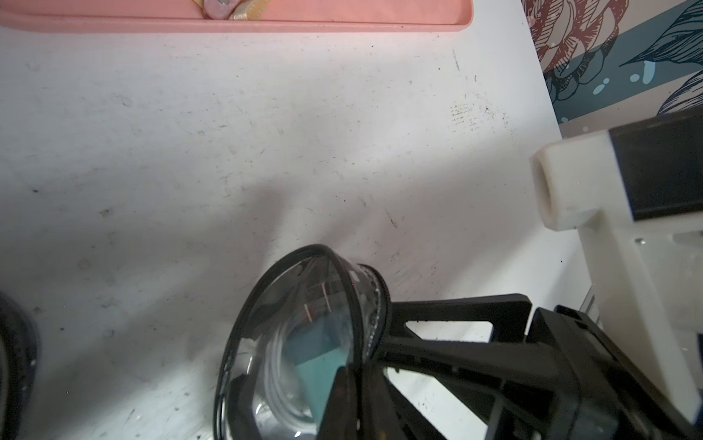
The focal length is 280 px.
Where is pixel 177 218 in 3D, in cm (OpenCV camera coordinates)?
(-8.5, -0.1, 14.0)

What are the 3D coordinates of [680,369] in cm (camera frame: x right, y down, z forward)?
(9.9, 4.2, 8.4)

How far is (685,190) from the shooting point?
87mm

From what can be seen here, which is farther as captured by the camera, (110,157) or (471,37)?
(471,37)

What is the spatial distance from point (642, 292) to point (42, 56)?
0.242 m

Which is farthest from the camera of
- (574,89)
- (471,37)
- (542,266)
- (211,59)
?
(574,89)

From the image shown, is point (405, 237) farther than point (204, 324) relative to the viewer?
Yes

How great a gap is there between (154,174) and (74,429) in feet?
0.331

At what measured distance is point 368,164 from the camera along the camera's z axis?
0.693 feet

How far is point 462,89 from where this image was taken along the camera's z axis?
29.4 centimetres

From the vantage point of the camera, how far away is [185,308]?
0.138 m

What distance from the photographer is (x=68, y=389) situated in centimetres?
11.3

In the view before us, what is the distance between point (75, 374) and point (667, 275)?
0.221 metres

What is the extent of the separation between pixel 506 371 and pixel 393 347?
0.039 meters

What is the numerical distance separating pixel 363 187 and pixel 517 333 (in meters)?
0.125

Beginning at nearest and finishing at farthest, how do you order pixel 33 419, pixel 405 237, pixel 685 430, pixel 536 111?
pixel 685 430, pixel 33 419, pixel 405 237, pixel 536 111

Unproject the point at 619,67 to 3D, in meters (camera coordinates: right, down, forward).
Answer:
(0.398, -0.211, 0.413)

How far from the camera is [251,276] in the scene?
156mm

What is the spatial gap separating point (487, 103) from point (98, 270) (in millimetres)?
358

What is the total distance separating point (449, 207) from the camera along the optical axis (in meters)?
0.258

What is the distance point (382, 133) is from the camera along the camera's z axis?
0.734 feet

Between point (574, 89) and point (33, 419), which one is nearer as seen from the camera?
point (33, 419)

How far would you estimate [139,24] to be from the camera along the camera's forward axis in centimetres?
13.6
